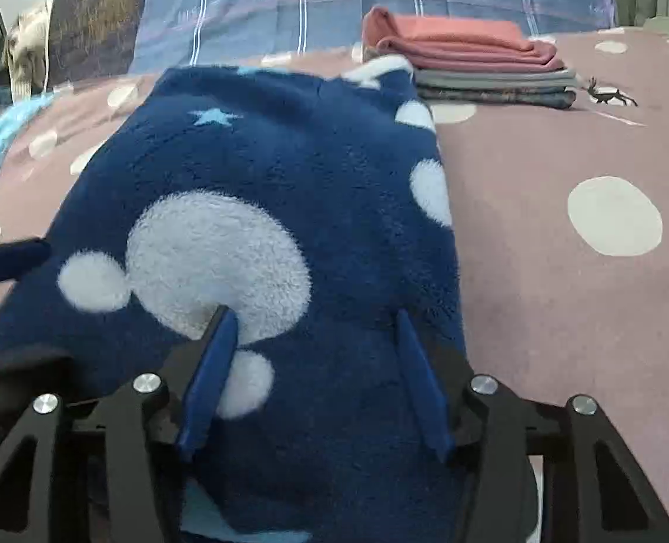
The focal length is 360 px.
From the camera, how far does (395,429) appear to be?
0.322 ft

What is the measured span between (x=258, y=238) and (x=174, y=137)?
67mm

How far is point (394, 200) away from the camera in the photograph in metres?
0.13

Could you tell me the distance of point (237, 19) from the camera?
76.5 centimetres

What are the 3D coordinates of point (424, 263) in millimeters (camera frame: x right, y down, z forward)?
(31, -2, 124)

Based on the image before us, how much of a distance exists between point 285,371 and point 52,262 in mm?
104

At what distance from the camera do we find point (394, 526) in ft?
0.27

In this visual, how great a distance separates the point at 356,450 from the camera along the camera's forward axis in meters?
0.10

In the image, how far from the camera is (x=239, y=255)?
117 mm

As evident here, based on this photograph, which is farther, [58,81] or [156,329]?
[58,81]

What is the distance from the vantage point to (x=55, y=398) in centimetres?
6.3

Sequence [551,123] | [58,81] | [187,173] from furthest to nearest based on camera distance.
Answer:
1. [58,81]
2. [551,123]
3. [187,173]

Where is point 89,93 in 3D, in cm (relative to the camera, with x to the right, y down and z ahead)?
(-54.3, -37.9, 59.2)

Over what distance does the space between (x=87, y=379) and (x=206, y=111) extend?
133mm

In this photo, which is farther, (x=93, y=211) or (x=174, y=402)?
(x=93, y=211)

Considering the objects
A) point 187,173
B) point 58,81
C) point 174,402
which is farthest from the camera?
point 58,81

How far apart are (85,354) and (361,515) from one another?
0.329 feet

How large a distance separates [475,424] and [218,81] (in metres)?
0.21

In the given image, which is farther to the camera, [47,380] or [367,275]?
[367,275]

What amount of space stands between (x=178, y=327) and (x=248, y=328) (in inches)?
0.92

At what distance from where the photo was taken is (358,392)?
0.10 meters

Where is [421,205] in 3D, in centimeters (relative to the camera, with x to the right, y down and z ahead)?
(3.3, -2.5, 13.4)

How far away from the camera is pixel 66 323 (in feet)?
0.34
